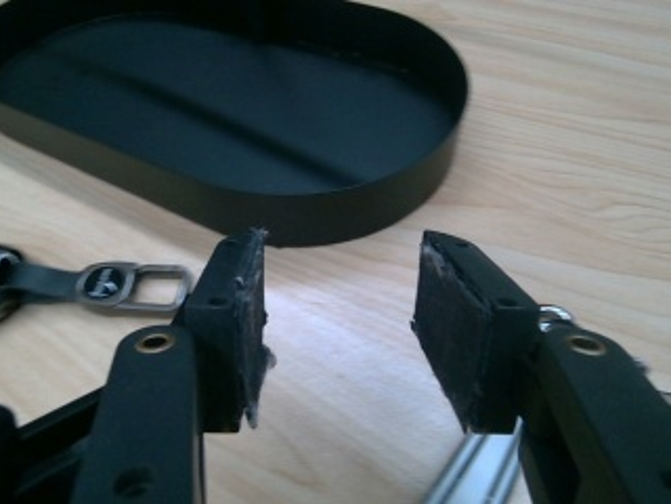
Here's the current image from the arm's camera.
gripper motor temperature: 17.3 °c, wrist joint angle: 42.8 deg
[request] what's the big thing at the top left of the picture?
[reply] a black oval tray
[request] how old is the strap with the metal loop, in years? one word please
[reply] unknown
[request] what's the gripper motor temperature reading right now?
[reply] 17.3 °c
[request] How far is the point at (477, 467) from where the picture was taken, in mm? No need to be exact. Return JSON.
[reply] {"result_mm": 128}
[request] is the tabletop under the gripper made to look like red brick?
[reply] no, it's light wood grain
